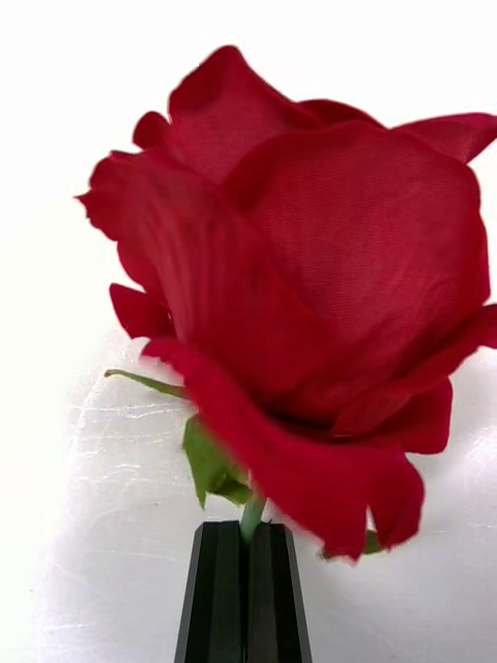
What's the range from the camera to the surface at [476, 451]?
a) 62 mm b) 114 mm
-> b
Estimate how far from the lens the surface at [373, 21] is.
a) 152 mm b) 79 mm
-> a
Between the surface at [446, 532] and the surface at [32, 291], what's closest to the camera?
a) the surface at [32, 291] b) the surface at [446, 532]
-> b
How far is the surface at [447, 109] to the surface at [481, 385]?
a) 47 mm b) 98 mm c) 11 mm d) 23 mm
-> b
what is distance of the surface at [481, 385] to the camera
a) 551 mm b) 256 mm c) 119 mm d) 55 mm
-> c
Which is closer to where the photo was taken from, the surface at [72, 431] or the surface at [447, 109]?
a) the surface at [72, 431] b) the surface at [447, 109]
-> a
